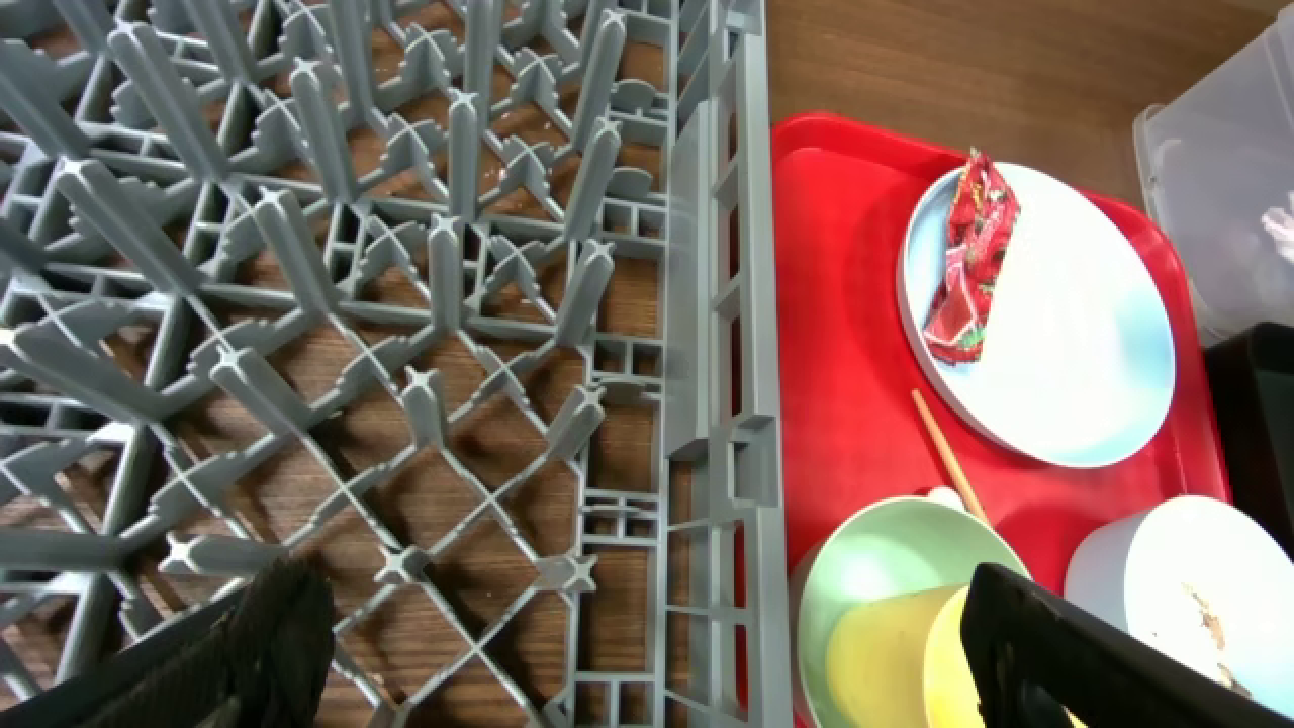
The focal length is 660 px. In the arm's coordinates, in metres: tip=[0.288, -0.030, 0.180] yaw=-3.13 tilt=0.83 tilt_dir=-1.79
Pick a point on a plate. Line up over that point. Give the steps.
Plate: pixel (1062, 393)
Where the gripper would land: (532, 596)
Offset right in the picture ≈ 0.293 m
Offset up in the picture ≈ 0.113 m
Picture right, in the arm's axes = (cos(yaw), sin(yaw)) = (cos(-3.13), sin(-3.13)) = (-1.000, -0.012)
Picture up, in the arm's axes = (-sin(yaw), cos(yaw)) = (0.012, -1.000)
Move = offset right × picture right + offset up × picture up = 0.293 × (-1.000, -0.012) + 0.113 × (0.012, -1.000) = (-0.292, -0.117) m
New position = tip + move = (0.288, -0.030) + (-0.292, -0.117) = (-0.004, -0.147) m
Distance to move = √((-0.292)² + (-0.117)²) = 0.315 m
Lined up to begin with (within 0.02 m)? 0.315 ≥ 0.02, so no
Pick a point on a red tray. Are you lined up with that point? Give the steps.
Red tray: pixel (856, 172)
Where the gripper would land: (532, 596)
Offset right in the picture ≈ 0.174 m
Offset up in the picture ≈ 0.238 m
Picture right, in the arm's axes = (cos(yaw), sin(yaw)) = (cos(-3.13), sin(-3.13)) = (-1.000, -0.012)
Picture up, in the arm's axes = (-sin(yaw), cos(yaw)) = (0.012, -1.000)
Move = offset right × picture right + offset up × picture up = 0.174 × (-1.000, -0.012) + 0.238 × (0.012, -1.000) = (-0.171, -0.240) m
New position = tip + move = (0.288, -0.030) + (-0.171, -0.240) = (0.117, -0.270) m
Distance to move = √((-0.171)² + (-0.240)²) = 0.295 m
Lined up (within 0.02 m)? 0.295 ≥ 0.02, so no
